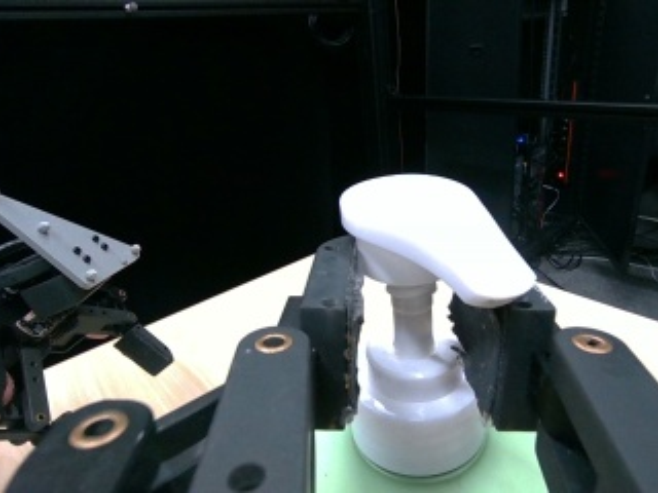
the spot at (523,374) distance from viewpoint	0.08 m
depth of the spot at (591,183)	1.81 m
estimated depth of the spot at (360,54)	1.46 m
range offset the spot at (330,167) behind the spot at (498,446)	1.57 m
